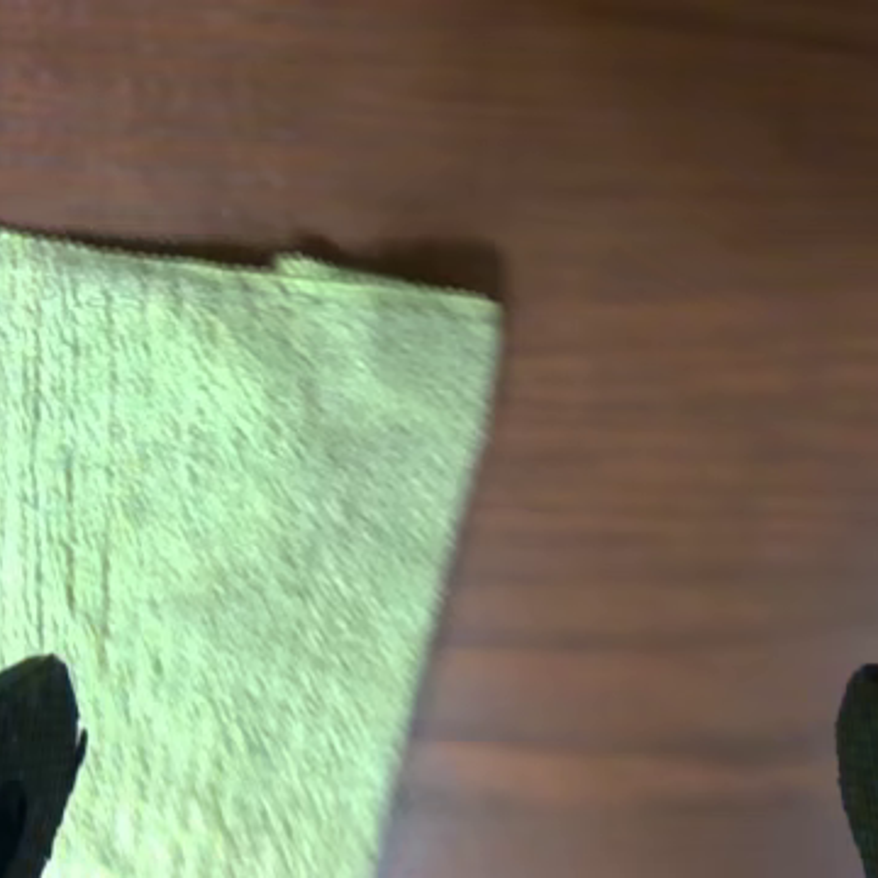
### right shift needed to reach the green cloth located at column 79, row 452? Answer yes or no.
No.

